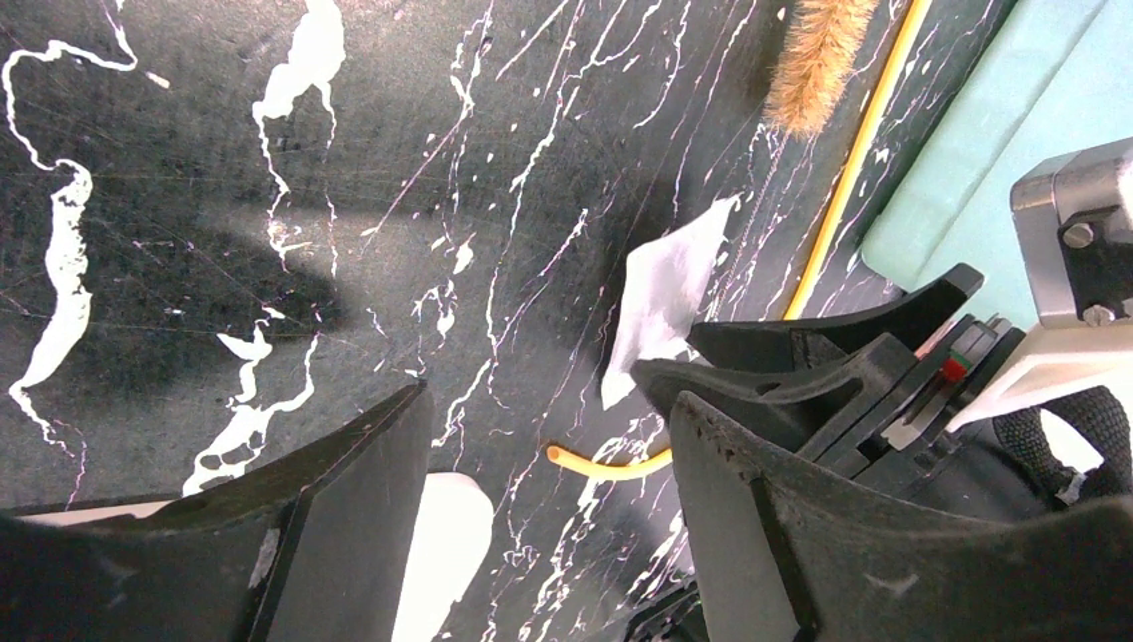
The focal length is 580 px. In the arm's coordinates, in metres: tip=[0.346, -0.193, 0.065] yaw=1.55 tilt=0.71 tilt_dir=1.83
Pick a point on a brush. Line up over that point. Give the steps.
Brush: pixel (800, 90)
Going straight down, the gripper lands at: (448, 306)
Offset right in the picture ~ 0.142 m
Offset up in the picture ~ 0.042 m
Picture right, in the arm's axes = (cos(yaw), sin(yaw)) = (cos(1.55), sin(1.55)) = (0.021, 1.000)
Picture up, in the arm's axes = (-sin(yaw), cos(yaw)) = (-1.000, 0.021)
Move = offset right * picture right + offset up * picture up = 0.142 * (0.021, 1.000) + 0.042 * (-1.000, 0.021) = (-0.039, 0.143) m
Goal = tip + move = (0.346, -0.193) + (-0.039, 0.143) = (0.307, -0.050) m
Distance to move = sqrt((-0.039)**2 + 0.143**2) = 0.148 m
Lined up to begin with (within 0.02 m)? 0.148 >= 0.02, so no
